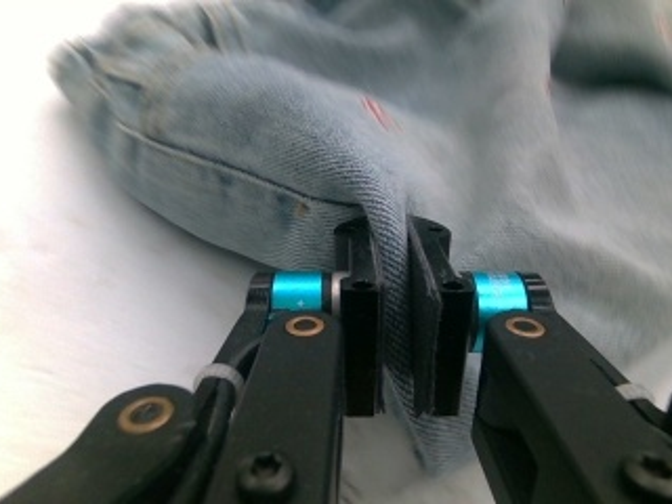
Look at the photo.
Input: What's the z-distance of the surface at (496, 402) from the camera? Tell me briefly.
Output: The camera is separated from the surface at (496, 402) by 7.2 centimeters.
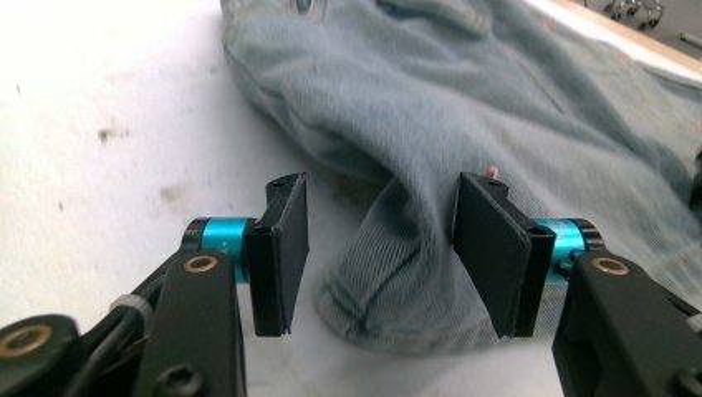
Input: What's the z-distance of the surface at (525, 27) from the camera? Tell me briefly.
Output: The camera is separated from the surface at (525, 27) by 24.1 centimeters.
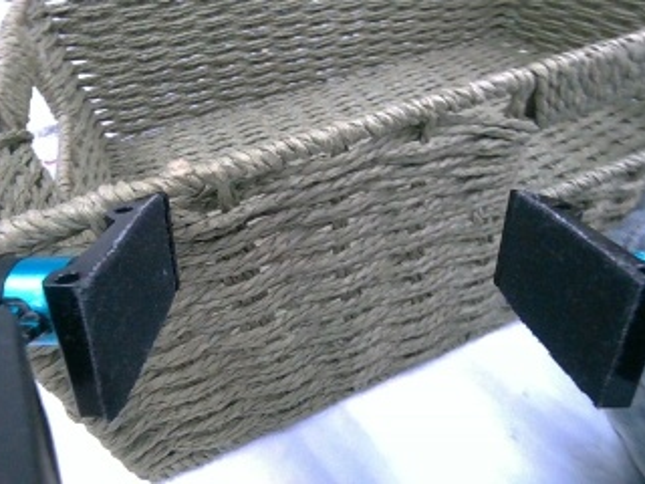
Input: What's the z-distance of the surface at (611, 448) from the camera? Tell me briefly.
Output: The camera is separated from the surface at (611, 448) by 16.3 centimeters.
